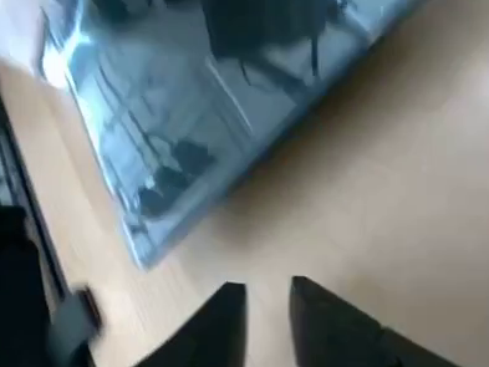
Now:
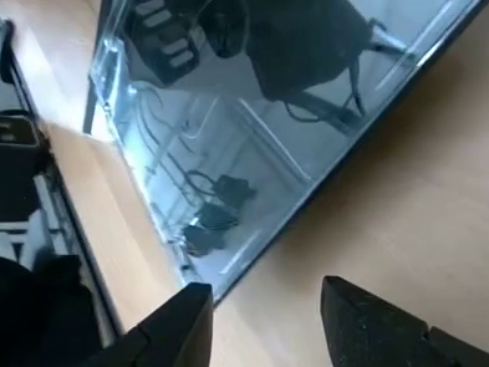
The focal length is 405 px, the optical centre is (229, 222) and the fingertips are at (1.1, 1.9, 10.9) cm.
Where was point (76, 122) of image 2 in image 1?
[28, 62]
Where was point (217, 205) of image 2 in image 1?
[174, 170]
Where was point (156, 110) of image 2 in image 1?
[116, 61]
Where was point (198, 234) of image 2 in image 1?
[153, 198]
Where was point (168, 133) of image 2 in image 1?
[130, 89]
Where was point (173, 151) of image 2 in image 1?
[134, 109]
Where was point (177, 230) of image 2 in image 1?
[131, 192]
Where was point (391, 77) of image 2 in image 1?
[347, 49]
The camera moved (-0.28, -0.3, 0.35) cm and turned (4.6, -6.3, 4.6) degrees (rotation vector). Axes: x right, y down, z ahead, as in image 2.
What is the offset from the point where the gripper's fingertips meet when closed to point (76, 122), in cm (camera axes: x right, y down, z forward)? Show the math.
Match in image 1: (28, 62)
Lens distortion: small
Corrected for the turn = (28, 62) rotated by (-4.6, 6.3, -4.6) degrees = (75, 119)
Disparity in y = 119 - 122 = -3 px, too small to triangulate
Estimated depth: about 27.7 cm
Right of the camera = (x - centre x) * depth / focal length = (76 - 229) * 27.7 / 405 = -10.5 cm
Down from the camera = (y - centre y) * depth / focal length = (122 - 222) * 27.7 / 405 = -6.8 cm
From the fingertips = (right, down, depth) - fingertips = (-10.5, -6.8, 27.7) - (1.1, 1.9, 10.9) = (-11.6, -8.7, 16.8) cm
Would the fingertips close on that exact spot? no
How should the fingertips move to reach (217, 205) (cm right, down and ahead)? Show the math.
Match in image 1: (174, 170)
Lens distortion: small
Corrected for the turn = (174, 170) rotated by (-4.6, 6.3, -4.6) degrees = (216, 206)
Disparity in x = 216 - 217 = -1 px, too small to triangulate
Estimated depth: about 13.5 cm
Right of the camera = (x - centre x) * depth / focal length = (217 - 229) * 13.5 / 405 = -0.4 cm
Down from the camera = (y - centre y) * depth / focal length = (205 - 222) * 13.5 / 405 = -0.6 cm
From the fingertips = (right, down, depth) - fingertips = (-0.4, -0.6, 13.5) - (1.1, 1.9, 10.9) = (-1.5, -2.5, 2.6) cm
Would the fingertips close on that exact spot? no
